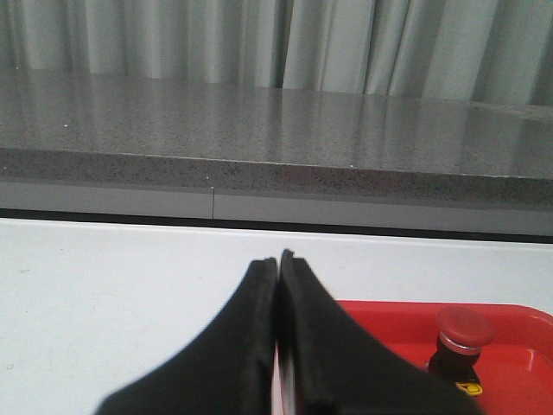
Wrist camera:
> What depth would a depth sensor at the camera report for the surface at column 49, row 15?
Roughly 1050 mm.
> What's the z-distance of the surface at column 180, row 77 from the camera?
Roughly 1120 mm.
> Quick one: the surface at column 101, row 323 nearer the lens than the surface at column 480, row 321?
No.
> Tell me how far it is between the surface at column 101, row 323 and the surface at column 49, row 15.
Roughly 948 mm.
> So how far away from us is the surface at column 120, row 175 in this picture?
Roughly 542 mm.
